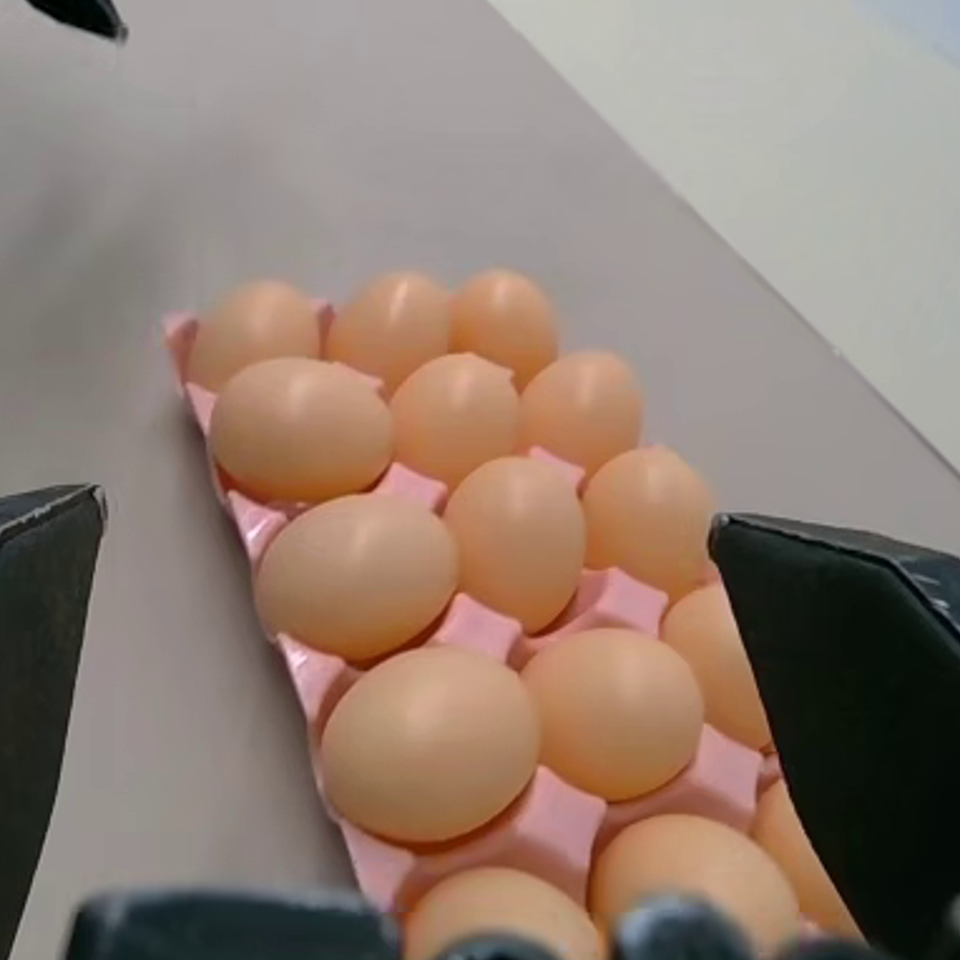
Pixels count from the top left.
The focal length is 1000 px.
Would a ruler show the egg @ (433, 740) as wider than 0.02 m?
yes
